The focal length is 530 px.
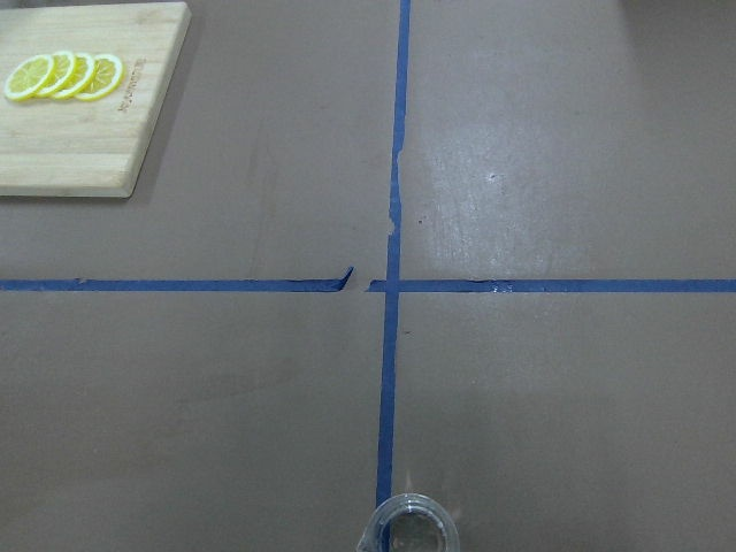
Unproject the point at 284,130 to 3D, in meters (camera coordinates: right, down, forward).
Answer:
(-0.079, -0.133, 0.493)

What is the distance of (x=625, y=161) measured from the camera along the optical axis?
0.439 meters

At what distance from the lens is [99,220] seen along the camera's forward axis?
18.52 inches

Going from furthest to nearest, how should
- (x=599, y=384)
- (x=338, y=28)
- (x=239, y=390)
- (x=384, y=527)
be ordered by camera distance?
(x=338, y=28) > (x=239, y=390) > (x=599, y=384) > (x=384, y=527)

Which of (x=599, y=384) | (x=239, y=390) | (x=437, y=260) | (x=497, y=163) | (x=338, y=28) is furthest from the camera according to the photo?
(x=338, y=28)

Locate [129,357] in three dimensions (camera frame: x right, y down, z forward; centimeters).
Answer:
(-18.5, 6.4, 41.0)

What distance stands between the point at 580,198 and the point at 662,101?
0.418 feet

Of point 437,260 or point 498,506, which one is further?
point 437,260

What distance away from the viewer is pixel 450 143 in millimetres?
467

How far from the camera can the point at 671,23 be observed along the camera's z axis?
1.638 feet

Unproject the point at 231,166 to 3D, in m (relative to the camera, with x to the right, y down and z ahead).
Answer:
(-0.124, -0.098, 0.481)

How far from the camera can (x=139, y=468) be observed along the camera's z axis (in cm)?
37.2

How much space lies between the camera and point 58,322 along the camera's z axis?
430 millimetres

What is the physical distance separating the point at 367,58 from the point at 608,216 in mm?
274

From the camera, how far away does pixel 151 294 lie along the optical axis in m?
0.432

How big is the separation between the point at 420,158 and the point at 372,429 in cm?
23.3

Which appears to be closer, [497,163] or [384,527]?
[384,527]

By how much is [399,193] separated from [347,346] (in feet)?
0.458

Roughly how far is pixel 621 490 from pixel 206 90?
491 mm

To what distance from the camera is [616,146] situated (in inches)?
17.57

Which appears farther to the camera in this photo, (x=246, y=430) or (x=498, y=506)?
(x=246, y=430)

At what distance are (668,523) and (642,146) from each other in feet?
0.949

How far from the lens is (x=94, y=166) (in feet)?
1.559
